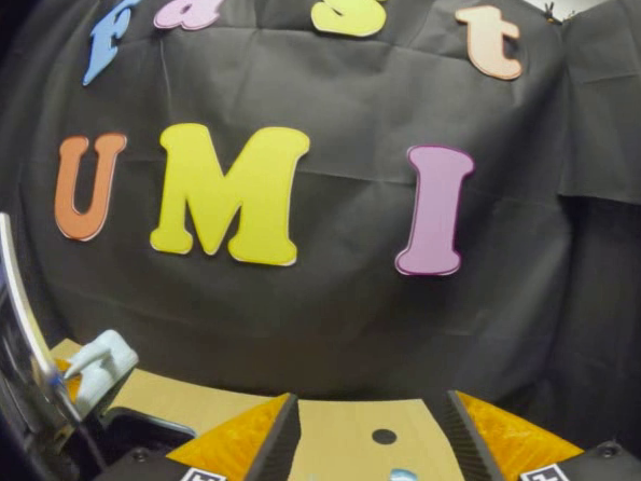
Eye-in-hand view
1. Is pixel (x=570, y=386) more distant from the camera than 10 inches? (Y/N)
Y
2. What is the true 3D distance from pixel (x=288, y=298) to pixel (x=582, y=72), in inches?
44.2
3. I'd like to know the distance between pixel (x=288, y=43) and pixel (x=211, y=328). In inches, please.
30.6
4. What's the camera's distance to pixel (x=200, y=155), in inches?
28.9
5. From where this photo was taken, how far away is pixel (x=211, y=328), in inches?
30.0
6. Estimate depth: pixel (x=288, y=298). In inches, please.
29.7
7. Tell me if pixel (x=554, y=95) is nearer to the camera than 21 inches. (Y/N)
N
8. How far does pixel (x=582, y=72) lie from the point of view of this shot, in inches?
29.3
